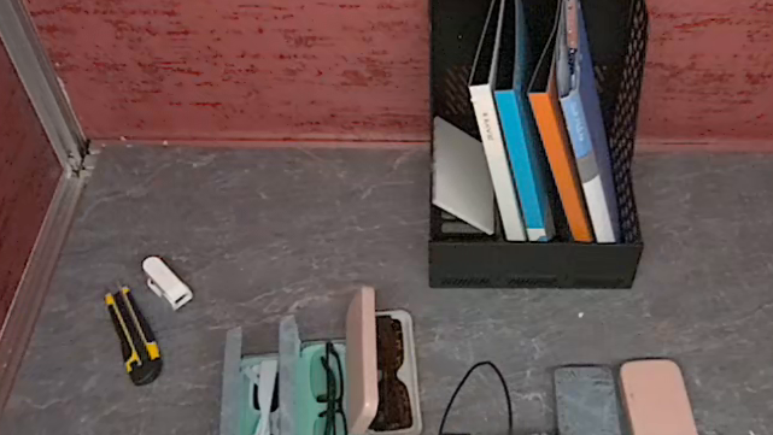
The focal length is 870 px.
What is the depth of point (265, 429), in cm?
93.2
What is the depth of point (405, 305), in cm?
106.6
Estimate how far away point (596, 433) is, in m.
0.924
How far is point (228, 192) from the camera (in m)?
1.187
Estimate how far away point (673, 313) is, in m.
1.065
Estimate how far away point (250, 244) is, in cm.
112.3
